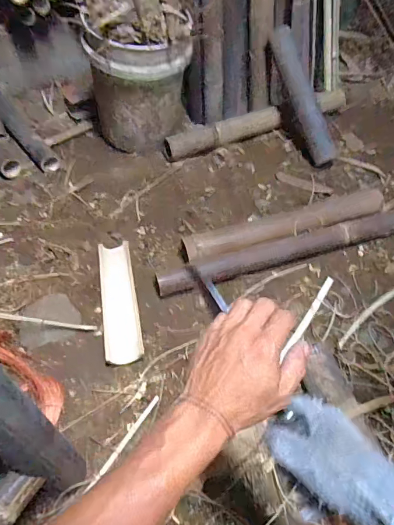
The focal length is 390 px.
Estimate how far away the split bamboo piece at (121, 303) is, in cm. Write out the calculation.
Endpoints: (111, 248), (125, 365)
Actual size ~ 28.1 cm
Size in pixels = sqrt((125 - 111)**2 + (365 - 248)**2) = 118 px
Distance from the camera = focal length * actual size / size in pixels = 390 * 28.1 / 118 = 92.9 cm
